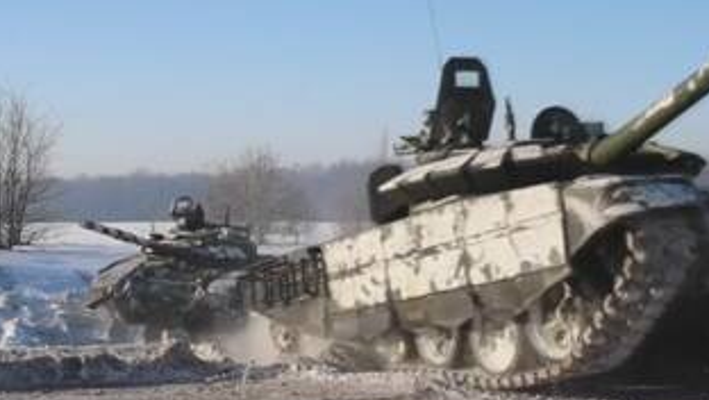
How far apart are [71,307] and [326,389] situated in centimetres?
1068

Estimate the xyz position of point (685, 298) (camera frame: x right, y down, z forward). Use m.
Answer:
(2.85, 0.85, 11.21)

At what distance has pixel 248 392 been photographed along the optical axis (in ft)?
38.4

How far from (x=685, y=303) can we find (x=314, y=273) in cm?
514

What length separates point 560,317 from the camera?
37.8 ft

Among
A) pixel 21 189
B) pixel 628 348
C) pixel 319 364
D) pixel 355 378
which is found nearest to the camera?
pixel 628 348

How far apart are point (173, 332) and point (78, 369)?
652 cm

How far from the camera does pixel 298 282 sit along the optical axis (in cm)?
1569

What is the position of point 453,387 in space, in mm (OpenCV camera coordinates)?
(863, 1639, 11337)

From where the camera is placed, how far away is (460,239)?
40.5 feet

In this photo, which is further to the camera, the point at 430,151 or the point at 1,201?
the point at 1,201

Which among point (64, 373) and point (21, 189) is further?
point (21, 189)

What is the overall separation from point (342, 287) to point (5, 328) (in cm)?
671

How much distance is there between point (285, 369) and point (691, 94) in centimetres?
554

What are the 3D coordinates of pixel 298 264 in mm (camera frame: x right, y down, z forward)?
(-670, 780, 15631)

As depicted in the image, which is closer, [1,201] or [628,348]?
[628,348]

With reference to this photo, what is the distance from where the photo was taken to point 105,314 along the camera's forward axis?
20.5 m

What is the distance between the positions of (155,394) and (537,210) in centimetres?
377

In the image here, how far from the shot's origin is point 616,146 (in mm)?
11680

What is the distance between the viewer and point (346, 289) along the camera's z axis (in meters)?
14.6

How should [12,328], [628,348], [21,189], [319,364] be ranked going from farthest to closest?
[21,189] → [12,328] → [319,364] → [628,348]

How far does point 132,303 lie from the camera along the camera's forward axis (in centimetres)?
1995

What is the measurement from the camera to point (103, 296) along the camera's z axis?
2018cm
